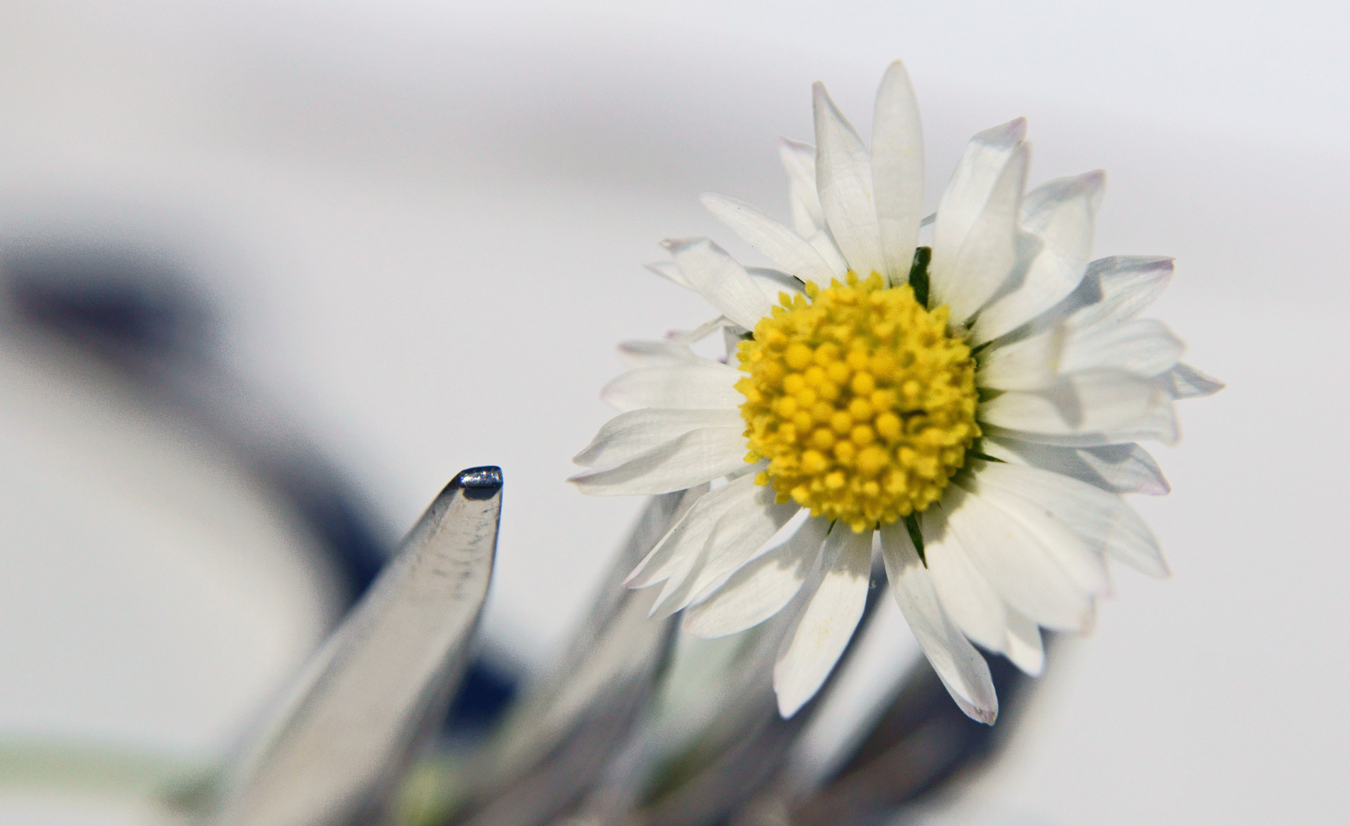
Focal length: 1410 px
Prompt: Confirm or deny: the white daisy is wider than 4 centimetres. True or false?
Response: false

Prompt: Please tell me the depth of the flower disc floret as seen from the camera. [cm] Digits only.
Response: 5

